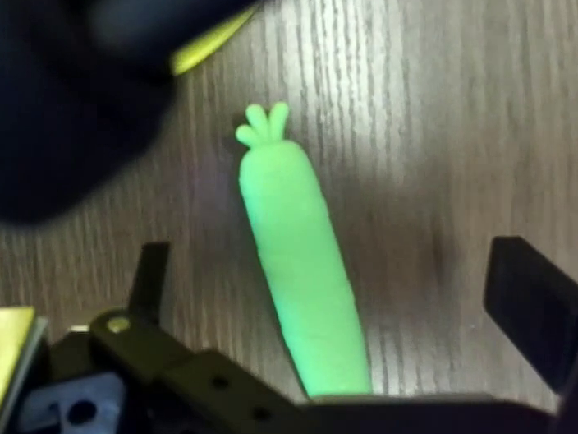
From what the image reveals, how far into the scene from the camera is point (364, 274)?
0.181m

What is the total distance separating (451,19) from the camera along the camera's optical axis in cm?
17.7

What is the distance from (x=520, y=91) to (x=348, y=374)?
0.096 meters

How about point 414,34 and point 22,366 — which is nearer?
point 22,366

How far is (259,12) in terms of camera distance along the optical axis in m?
0.168

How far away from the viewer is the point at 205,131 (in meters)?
0.168

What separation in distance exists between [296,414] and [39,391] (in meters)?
0.044

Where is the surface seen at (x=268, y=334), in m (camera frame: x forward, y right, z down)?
(0.179, -0.006, 0.034)

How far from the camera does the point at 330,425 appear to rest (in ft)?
0.279

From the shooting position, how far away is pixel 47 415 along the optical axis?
0.103m

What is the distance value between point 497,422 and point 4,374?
7.8 centimetres

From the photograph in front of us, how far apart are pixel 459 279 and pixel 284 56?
84 mm

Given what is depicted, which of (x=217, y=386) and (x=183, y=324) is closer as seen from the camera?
(x=217, y=386)

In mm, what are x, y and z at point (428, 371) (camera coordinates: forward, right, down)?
(188, 41, 46)

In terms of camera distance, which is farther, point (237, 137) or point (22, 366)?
point (237, 137)

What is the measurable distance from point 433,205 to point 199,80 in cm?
7.7

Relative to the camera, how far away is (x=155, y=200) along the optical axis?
16.8 centimetres

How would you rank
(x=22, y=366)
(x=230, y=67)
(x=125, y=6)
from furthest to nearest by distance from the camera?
1. (x=230, y=67)
2. (x=22, y=366)
3. (x=125, y=6)

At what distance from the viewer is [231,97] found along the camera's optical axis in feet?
0.554

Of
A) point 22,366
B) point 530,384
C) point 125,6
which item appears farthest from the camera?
point 530,384

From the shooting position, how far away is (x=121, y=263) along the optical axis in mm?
169

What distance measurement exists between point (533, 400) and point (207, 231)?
0.113 meters

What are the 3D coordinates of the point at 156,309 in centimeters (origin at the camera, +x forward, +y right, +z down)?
(12.2, -2.7, 1.9)
